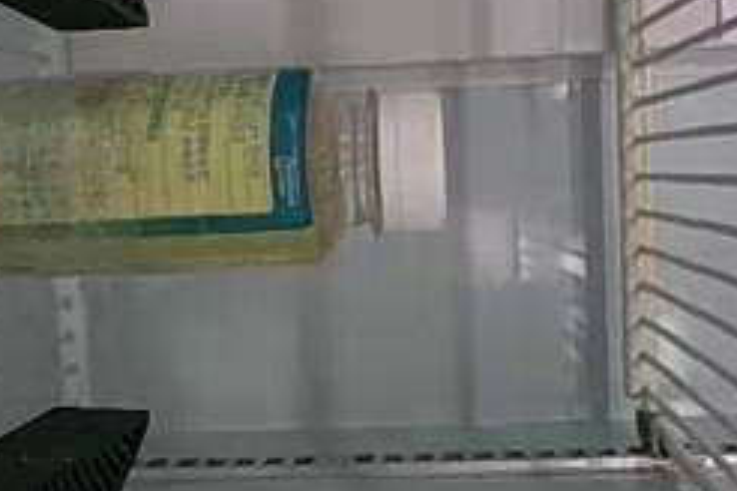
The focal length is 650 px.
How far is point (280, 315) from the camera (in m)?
0.348
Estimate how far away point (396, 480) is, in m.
0.291
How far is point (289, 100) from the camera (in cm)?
16.1
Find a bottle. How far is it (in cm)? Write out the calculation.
Location: (94, 175)
Endpoints: (138, 76), (146, 270)
Size in pixels = √((146 − 138)² + (270 − 76)²) = 194 px
Actual size ≈ 5.1 cm
Depth = focal length × actual size ÷ size in pixels = 650 × 5.1 ÷ 194 = 17.1 cm
